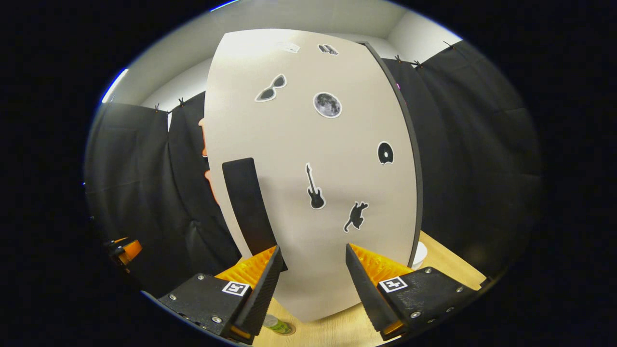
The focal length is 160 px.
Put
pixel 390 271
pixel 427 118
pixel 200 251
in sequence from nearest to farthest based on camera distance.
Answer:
pixel 390 271
pixel 427 118
pixel 200 251

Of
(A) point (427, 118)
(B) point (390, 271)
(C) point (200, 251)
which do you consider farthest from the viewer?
(C) point (200, 251)

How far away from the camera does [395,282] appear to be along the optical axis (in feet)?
0.19

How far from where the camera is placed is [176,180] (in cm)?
72.1

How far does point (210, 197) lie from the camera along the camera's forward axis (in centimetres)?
77.5

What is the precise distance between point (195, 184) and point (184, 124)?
19.60 inches

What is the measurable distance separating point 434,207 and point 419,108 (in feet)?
1.08

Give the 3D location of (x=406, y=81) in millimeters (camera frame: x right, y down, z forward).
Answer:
(294, -328, 305)

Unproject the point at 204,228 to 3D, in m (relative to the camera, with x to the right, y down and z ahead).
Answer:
(-0.683, 0.378, 0.787)

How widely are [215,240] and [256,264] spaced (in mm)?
1014

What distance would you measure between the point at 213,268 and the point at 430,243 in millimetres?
1198

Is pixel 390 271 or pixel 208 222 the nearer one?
pixel 390 271

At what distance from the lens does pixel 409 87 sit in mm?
306

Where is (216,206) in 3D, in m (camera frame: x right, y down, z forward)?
(-0.552, 0.197, 0.782)

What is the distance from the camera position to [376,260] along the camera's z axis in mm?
99

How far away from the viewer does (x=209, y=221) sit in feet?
2.64

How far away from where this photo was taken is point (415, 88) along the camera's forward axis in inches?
12.00

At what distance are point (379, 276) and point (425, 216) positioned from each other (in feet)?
1.28

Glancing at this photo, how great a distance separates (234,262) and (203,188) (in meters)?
0.65

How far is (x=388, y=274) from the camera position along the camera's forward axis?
7.4 cm

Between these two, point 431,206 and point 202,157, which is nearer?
point 431,206

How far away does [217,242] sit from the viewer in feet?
2.69
